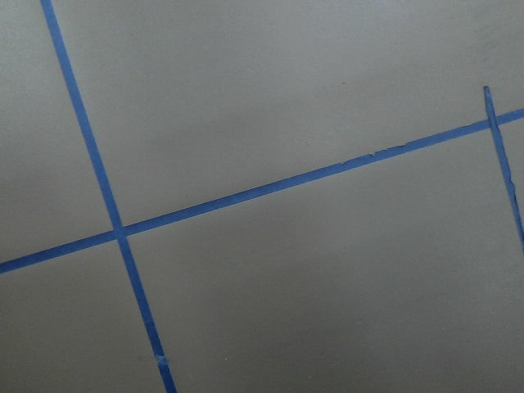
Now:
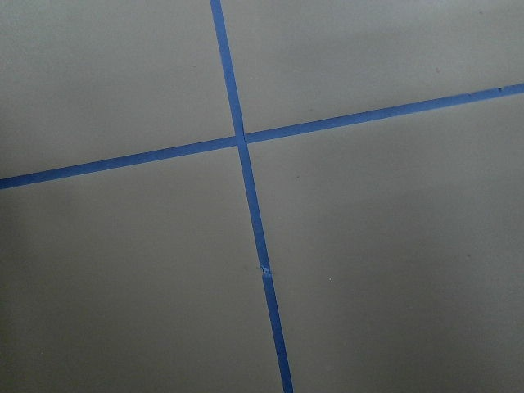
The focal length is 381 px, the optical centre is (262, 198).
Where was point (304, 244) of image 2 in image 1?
[195, 328]
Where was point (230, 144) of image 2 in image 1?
[108, 239]
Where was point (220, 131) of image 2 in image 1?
[96, 227]
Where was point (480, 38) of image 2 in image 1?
[346, 108]
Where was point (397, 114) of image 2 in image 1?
[273, 190]
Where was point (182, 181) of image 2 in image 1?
[64, 281]
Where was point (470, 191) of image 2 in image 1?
[352, 256]
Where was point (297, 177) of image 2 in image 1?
[181, 263]
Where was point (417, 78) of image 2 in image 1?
[288, 153]
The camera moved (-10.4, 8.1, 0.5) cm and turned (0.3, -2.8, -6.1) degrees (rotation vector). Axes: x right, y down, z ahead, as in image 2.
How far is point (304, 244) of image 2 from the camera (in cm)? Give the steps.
Same point in image 1: (195, 328)
Lens distortion: small
With the camera's turn undone = (195, 328) rotated by (-0.3, 2.8, 6.1) degrees = (201, 322)
Parallax in x = 201 − 304 = -103 px
Pixels from centre = 201 − 262 = -61 px
Depth = (focal length × move right − pixels from centre × move ahead) / parallax = (381 × (-10.4) − (-61) × 0.5) / (-103) = (-3962.4 − (-30.5)) / (-103) = -3931.9 / (-103) = 38.2 cm
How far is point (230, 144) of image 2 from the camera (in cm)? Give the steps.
Same point in image 1: (108, 239)
Lens distortion: small
With the camera's turn undone = (108, 239) rotated by (-0.3, 2.8, 6.1) degrees = (126, 225)
Parallax in x = 126 − 230 = -104 px
Pixels from centre = 126 − 262 = -136 px
Depth = (focal length × move right − pixels from centre × move ahead) / parallax = (381 × (-10.4) − (-136) × 0.5) / (-104) = (-3962.4 − (-68)) / (-104) = -3894.4 / (-104) = 37.4 cm
